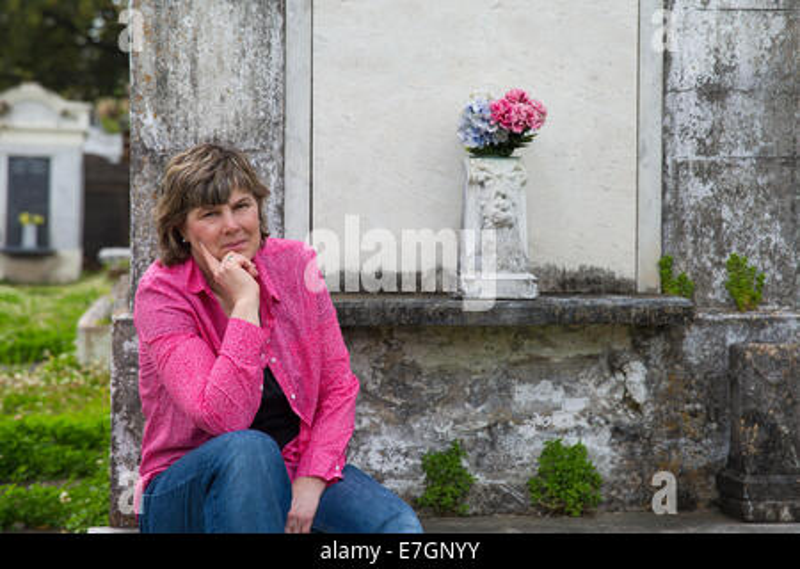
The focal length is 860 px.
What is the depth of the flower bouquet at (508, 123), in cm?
365.6
